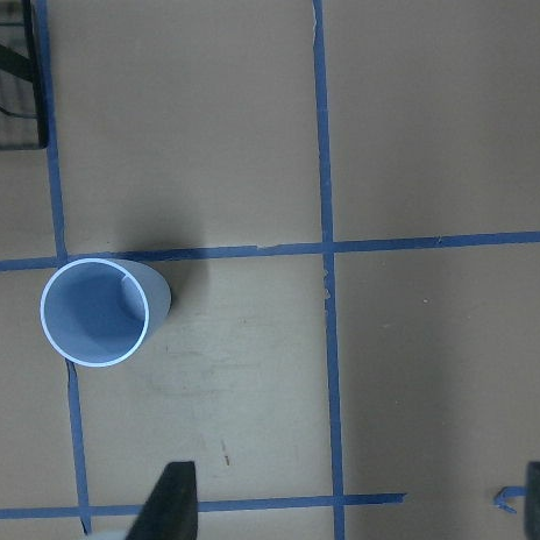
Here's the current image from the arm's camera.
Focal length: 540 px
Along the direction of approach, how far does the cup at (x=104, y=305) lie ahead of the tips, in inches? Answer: About 12.4 inches.
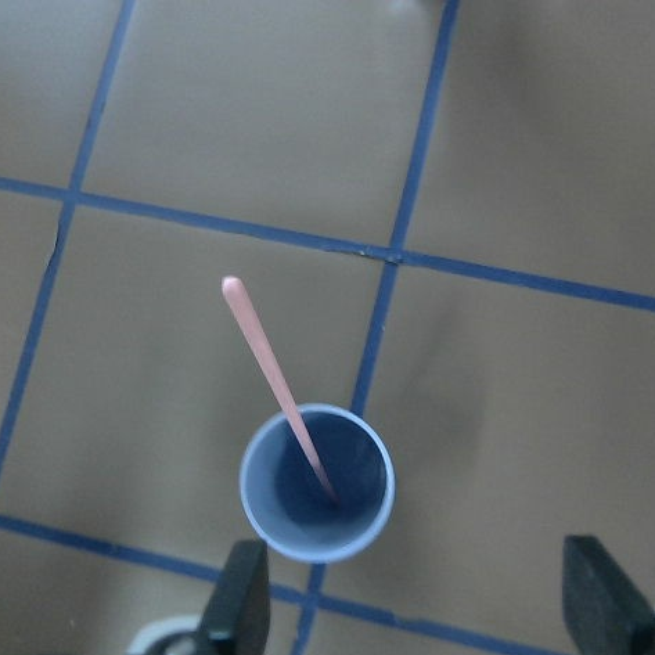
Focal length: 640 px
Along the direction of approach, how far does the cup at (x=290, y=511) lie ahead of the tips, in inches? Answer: About 8.5 inches.
